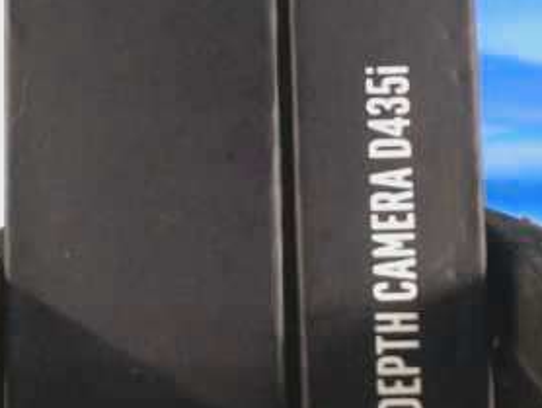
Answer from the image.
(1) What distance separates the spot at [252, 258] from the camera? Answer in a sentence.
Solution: Seen from the camera, the spot at [252, 258] lies at a depth of 12.5 cm.
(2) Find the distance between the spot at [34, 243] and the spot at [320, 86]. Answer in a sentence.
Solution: A string stretched from the spot at [34, 243] to the spot at [320, 86] would measure 3.3 cm.
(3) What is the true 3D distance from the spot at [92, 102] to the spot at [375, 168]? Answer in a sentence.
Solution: Taking depth into account, the spot at [92, 102] and the spot at [375, 168] are 2.8 cm apart.
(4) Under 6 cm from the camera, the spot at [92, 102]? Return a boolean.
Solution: False
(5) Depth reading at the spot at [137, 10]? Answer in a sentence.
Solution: The depth of the spot at [137, 10] is 12.1 cm.
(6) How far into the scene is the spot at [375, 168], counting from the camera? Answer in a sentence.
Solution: The distance between the lens and the spot at [375, 168] is 12.2 cm.
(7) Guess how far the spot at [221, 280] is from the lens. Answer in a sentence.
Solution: The z-distance from the camera to the spot at [221, 280] is 12.6 cm.
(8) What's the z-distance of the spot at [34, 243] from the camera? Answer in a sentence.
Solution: Looking through the camera, the spot at [34, 243] is about 12.6 cm away.
